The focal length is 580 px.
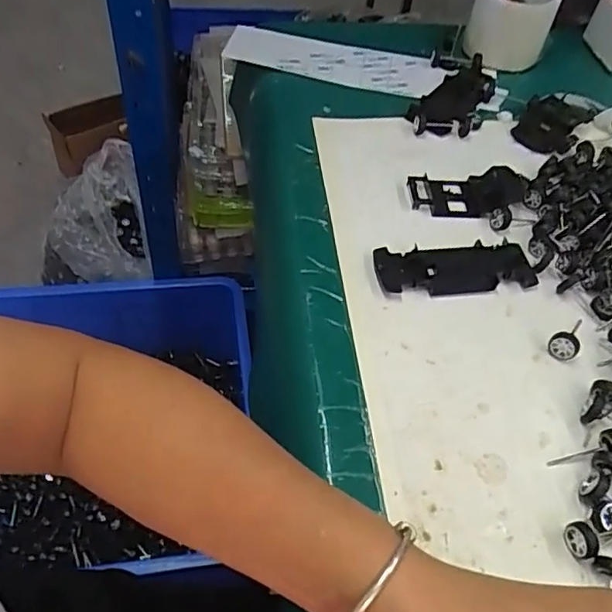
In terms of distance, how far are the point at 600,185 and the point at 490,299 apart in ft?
0.569

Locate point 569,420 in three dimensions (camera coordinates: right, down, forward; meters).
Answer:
(0.175, 0.077, 0.388)

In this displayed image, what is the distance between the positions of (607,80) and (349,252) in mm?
446

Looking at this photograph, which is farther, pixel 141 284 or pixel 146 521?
pixel 141 284

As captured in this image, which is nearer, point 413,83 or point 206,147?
point 413,83

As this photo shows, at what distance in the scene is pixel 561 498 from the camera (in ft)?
1.156

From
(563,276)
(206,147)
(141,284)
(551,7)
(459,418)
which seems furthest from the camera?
(141,284)

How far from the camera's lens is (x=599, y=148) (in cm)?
57.4

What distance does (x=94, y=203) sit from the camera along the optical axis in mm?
1198

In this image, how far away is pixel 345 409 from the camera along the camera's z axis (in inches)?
14.84

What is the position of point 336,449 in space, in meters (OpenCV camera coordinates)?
(0.019, 0.090, 0.359)

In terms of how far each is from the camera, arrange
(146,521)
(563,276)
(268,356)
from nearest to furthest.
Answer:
(146,521)
(563,276)
(268,356)

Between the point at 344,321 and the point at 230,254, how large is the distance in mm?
615

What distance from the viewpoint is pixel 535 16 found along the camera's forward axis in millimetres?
626

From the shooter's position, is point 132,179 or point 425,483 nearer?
point 425,483

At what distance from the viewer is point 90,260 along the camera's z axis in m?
1.135

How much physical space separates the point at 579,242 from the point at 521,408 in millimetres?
171

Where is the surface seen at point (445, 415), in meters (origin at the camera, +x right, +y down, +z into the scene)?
(0.092, 0.072, 0.381)

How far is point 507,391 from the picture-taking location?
39.8 cm

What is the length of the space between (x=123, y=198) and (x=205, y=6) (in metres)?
0.596

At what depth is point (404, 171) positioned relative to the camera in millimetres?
528

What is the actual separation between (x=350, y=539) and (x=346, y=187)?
1.105 ft

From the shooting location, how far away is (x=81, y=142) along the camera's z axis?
54.28 inches
